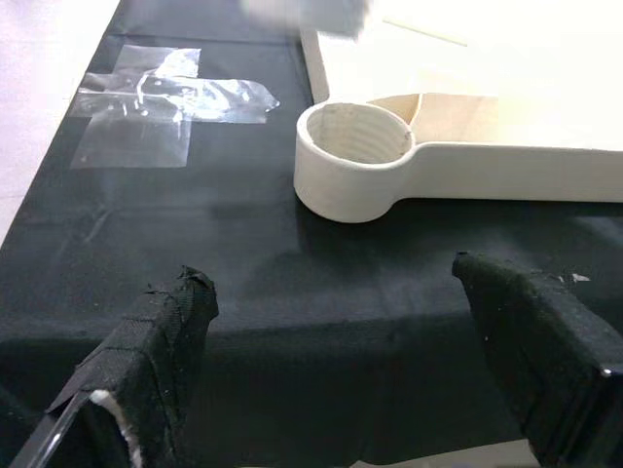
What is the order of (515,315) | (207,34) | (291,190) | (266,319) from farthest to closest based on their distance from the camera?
(207,34) → (291,190) → (266,319) → (515,315)

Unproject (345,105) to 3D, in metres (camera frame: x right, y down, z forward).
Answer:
(0.017, -0.081, 0.247)

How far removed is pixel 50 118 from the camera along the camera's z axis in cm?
29.5

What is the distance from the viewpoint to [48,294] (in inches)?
7.88

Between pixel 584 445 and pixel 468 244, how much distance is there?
20.7cm

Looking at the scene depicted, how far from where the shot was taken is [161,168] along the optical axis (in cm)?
27.1

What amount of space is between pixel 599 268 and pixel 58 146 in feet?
1.253

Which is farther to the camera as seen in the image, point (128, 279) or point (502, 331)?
point (128, 279)

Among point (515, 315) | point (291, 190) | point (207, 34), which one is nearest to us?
point (515, 315)

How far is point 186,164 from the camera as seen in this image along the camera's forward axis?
0.906 feet

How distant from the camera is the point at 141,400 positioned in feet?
0.216

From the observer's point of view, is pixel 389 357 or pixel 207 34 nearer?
pixel 389 357

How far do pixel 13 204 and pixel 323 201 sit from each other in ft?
0.619

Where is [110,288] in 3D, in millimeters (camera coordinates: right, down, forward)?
(-110, 28, 207)

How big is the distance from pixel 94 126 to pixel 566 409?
0.328 metres

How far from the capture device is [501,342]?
83 mm

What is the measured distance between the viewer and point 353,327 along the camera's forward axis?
21.2cm

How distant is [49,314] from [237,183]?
131mm

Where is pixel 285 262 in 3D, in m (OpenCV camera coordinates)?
(-0.019, 0.016, 0.231)

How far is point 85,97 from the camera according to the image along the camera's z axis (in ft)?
1.025

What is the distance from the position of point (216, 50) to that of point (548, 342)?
40.5 centimetres

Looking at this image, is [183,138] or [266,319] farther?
[183,138]

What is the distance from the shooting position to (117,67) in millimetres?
347
